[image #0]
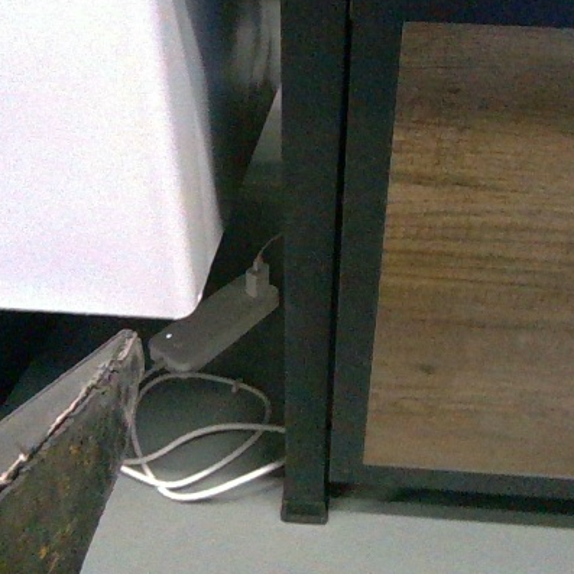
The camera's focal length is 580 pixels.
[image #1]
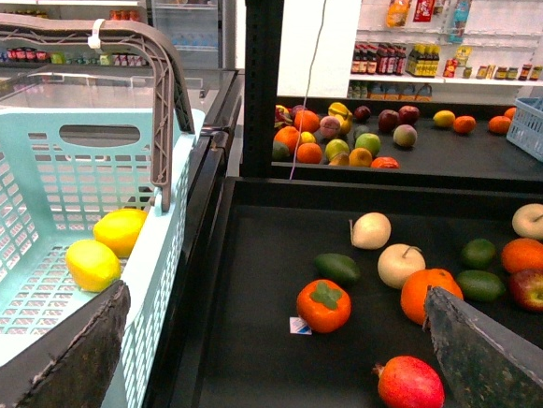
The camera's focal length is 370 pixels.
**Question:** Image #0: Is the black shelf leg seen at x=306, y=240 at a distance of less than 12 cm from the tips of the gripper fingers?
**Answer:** No

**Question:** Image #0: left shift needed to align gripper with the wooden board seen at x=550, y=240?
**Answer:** No

